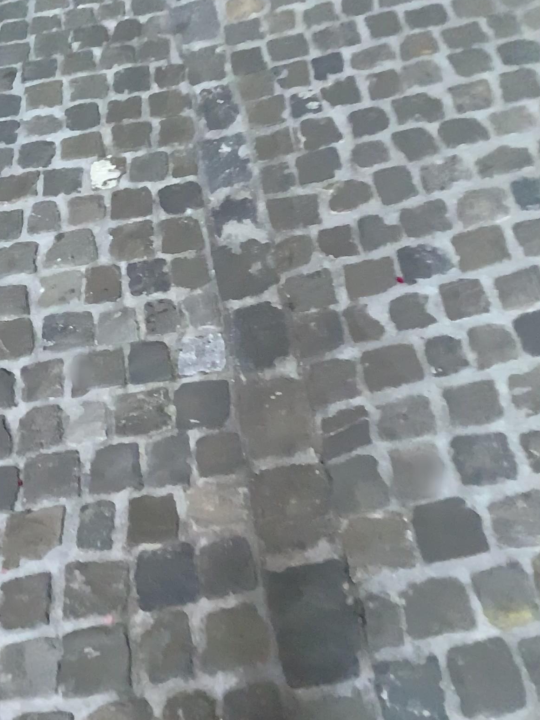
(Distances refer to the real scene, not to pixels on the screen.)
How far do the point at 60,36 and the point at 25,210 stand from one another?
2.14 ft

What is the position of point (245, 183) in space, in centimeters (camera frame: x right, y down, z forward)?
(-5, -39, 160)

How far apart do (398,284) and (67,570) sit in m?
0.78

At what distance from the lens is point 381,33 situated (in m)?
1.78

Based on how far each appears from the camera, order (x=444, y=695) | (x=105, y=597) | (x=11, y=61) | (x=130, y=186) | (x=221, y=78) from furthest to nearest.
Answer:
(x=11, y=61) > (x=221, y=78) > (x=130, y=186) > (x=105, y=597) > (x=444, y=695)

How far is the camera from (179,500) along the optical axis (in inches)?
48.6

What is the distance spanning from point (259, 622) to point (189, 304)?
622mm

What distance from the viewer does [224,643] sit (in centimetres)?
111

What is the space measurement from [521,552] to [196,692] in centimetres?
52

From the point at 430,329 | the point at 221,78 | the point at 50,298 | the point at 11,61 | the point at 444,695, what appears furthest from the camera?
the point at 11,61

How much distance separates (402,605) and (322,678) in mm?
158

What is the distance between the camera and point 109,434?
1.31 m

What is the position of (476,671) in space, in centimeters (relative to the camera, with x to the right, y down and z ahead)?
(29, 43, 104)

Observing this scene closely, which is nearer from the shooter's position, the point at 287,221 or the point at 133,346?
the point at 133,346

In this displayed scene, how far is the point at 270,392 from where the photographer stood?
133 centimetres

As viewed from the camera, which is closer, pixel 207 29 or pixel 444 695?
pixel 444 695

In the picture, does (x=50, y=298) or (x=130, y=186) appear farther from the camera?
(x=130, y=186)

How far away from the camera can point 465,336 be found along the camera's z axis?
1318mm

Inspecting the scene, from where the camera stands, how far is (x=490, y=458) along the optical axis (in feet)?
3.92

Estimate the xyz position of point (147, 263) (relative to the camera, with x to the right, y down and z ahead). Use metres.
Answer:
(-0.25, -0.20, 1.51)

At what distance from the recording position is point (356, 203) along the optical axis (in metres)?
1.51

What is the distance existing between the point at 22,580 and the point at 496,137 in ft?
4.11

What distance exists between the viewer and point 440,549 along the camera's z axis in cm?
114
